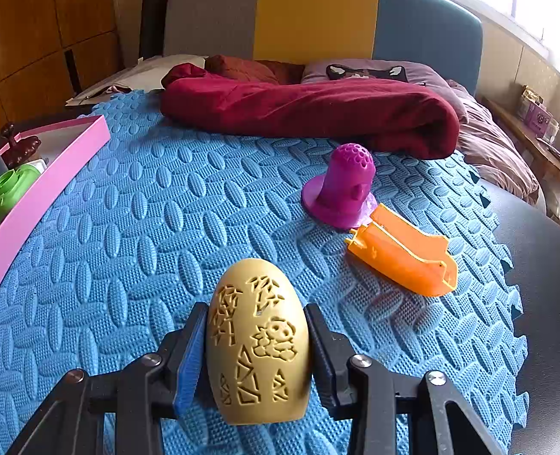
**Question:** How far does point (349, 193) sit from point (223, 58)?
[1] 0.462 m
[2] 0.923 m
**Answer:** 1

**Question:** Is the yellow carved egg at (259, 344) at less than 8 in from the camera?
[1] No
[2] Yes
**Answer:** 2

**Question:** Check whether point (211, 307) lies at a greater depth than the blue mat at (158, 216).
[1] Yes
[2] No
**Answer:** 2

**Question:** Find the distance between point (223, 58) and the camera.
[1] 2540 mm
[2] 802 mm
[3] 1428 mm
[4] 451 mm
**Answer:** 4

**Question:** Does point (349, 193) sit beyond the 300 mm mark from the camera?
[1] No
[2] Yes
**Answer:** 1

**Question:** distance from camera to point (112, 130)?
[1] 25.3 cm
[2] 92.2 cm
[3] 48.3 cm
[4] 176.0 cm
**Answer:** 1

